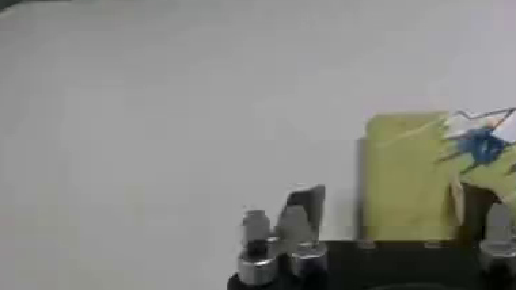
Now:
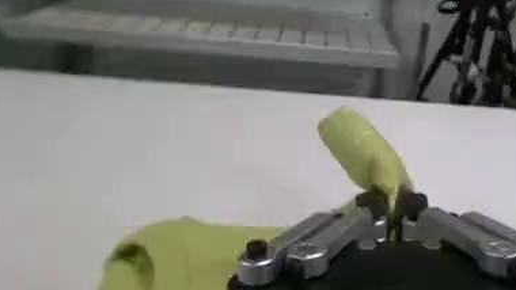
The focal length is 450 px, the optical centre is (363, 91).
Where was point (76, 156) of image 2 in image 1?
[200, 53]
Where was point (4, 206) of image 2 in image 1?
[150, 97]
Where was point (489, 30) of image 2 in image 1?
out of view
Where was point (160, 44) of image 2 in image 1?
out of view
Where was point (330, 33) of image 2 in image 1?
out of view
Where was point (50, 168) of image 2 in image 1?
[180, 65]
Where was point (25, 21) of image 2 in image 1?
out of view
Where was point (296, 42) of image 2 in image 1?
out of view
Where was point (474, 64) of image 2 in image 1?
out of view
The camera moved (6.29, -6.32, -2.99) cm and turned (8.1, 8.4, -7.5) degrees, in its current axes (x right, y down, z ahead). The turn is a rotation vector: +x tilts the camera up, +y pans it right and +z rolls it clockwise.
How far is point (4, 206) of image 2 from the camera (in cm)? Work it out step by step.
In image 1: (150, 97)
Lens distortion: small
Corrected for the turn = (150, 97) rotated by (-8.1, -8.4, 7.5) degrees = (57, 129)
Shift in y = 129 - 206 = -77 px
Pixels from centre = 129 - 91 = 38 px
Depth = (focal length * move down - pixels from centre * move ahead) / shift = (450 * (-6.32) - 38 * (-2.99)) / (-77) = (-2844 - (-113.62)) / (-77) = -2730.38 / (-77) = 35.5 cm
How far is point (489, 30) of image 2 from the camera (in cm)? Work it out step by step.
In image 1: out of view, so can't triangulate
Depth ~ 116.9 cm
